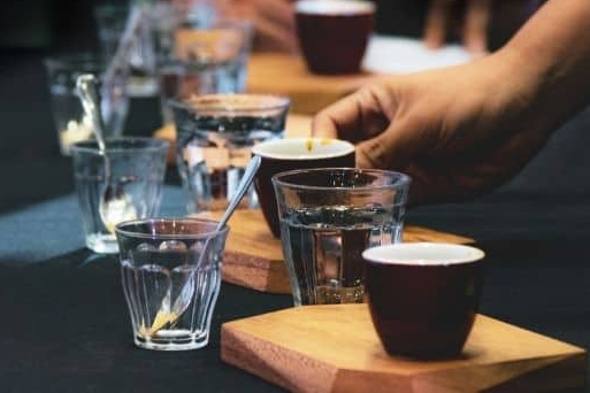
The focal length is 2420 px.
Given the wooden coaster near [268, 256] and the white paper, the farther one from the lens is the white paper.
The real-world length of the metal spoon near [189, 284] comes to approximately 0.1 m.
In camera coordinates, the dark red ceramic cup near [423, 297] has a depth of 1.2 m.
